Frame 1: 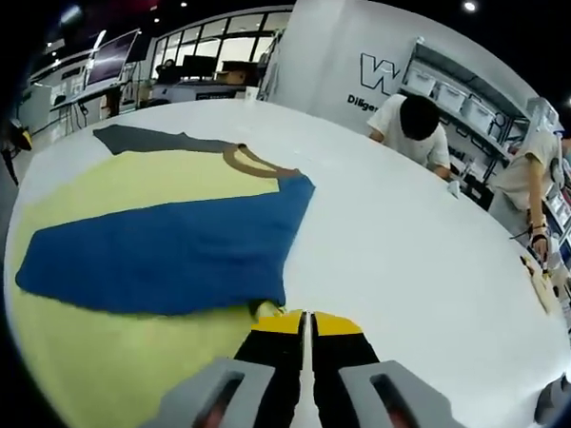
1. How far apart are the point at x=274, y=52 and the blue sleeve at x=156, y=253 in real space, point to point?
Roughly 297.6cm
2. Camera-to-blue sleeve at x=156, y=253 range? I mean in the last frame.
Roughly 14.6cm
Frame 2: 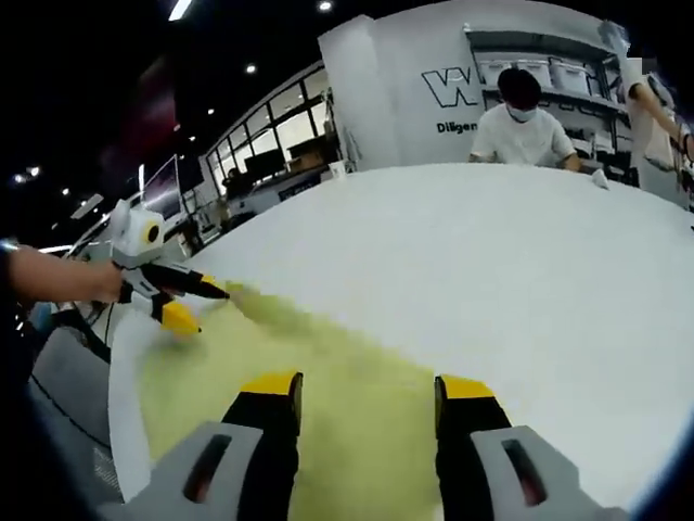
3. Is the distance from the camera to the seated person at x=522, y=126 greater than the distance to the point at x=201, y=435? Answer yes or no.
Yes
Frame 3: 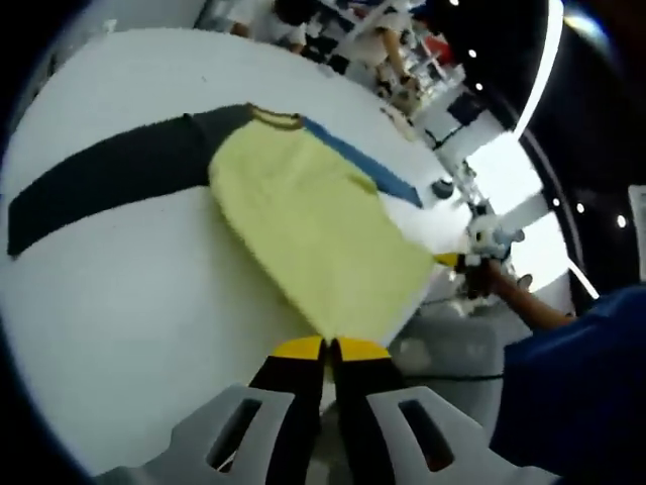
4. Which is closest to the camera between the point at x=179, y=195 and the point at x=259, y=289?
The point at x=259, y=289
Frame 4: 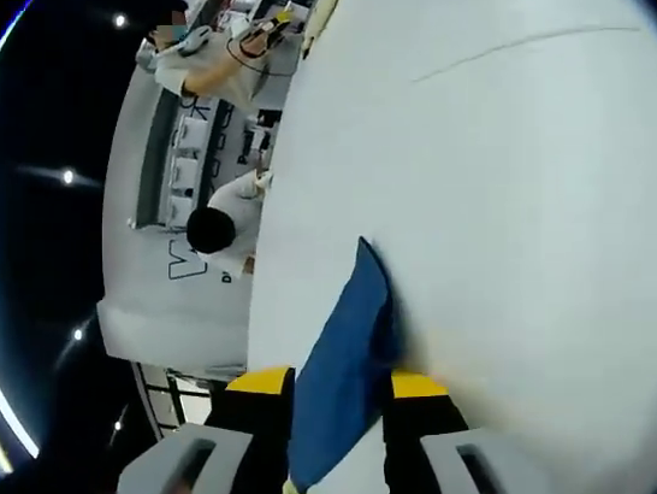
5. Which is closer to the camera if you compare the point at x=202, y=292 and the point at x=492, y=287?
The point at x=492, y=287
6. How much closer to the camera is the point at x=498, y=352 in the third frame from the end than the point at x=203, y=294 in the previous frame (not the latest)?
2.4cm
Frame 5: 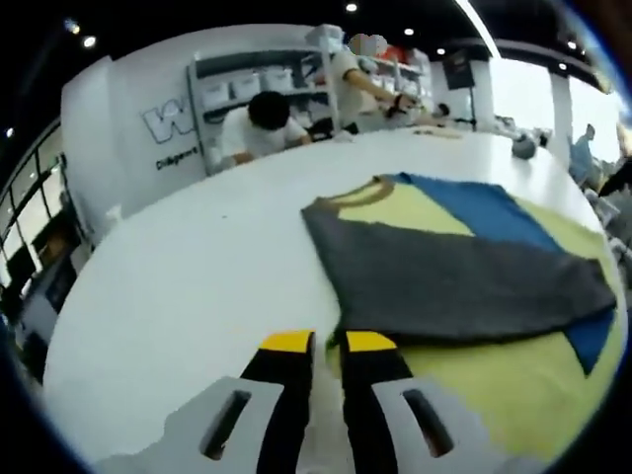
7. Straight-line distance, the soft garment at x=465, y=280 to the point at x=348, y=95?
Roughly 160.9cm
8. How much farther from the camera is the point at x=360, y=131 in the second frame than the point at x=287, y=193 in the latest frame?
206.7cm
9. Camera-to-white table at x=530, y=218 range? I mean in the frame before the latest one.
Roughly 7.6cm
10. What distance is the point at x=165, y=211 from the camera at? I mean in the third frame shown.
Roughly 19.6cm
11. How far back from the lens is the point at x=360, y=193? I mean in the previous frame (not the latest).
Roughly 22.0cm
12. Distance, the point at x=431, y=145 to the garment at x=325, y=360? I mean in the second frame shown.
Roughly 280.9cm
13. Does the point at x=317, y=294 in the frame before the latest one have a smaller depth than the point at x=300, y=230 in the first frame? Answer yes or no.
No
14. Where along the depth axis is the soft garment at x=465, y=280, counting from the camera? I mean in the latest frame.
Roughly 13.6cm
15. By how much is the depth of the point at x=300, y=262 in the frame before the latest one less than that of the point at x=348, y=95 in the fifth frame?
96.4cm
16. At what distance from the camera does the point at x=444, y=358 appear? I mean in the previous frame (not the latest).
Roughly 9.9cm
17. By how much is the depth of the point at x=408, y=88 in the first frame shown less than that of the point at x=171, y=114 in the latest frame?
33.4cm
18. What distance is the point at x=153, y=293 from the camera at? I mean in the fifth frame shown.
Roughly 18.7cm
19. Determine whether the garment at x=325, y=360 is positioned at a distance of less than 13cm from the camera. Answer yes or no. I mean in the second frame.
No
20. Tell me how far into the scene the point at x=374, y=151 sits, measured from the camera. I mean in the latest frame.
Roughly 63.3cm
